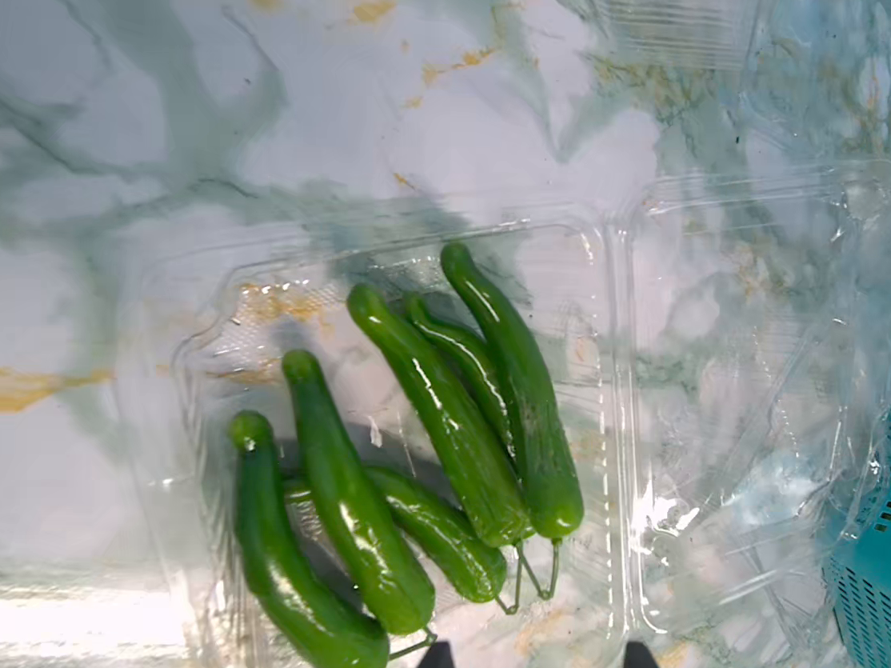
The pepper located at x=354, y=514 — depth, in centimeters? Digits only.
16.9
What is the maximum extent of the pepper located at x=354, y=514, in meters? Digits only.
0.097
